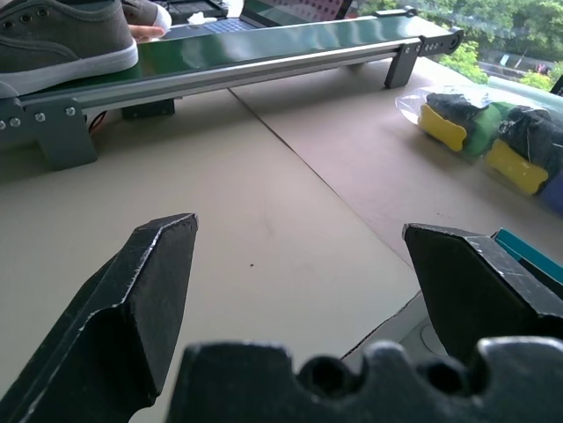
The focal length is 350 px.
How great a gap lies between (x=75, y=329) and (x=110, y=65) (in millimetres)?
322

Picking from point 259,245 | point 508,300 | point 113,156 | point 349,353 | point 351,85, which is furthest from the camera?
point 351,85

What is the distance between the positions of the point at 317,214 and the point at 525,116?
22.6cm

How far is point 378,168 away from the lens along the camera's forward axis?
38.2 centimetres

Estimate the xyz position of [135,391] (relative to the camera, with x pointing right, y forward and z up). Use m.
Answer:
(-0.027, 0.065, -0.034)

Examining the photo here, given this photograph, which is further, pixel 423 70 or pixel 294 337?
pixel 423 70

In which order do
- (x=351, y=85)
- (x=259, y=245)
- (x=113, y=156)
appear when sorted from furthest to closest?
1. (x=351, y=85)
2. (x=113, y=156)
3. (x=259, y=245)

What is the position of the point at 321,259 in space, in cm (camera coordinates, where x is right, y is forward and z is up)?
(3.6, 28.6, -3.9)

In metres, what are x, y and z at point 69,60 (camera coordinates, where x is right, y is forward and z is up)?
(-0.174, 0.288, 0.126)

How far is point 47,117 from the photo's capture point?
0.959ft

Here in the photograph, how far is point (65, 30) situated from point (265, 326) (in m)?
0.279

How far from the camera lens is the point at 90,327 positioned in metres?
0.056

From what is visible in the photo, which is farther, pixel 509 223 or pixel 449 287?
pixel 509 223

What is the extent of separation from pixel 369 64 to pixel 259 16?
1.422 ft

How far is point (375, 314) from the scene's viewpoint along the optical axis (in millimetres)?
253

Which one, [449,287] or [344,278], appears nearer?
[449,287]

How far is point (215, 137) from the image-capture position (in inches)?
15.66

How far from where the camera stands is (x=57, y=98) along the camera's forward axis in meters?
0.288

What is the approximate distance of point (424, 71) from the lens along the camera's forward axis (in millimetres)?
588

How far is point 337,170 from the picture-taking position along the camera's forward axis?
1.228 ft

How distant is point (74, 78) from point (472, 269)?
1.124 ft

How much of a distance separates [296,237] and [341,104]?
256mm

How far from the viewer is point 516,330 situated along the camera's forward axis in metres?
0.061
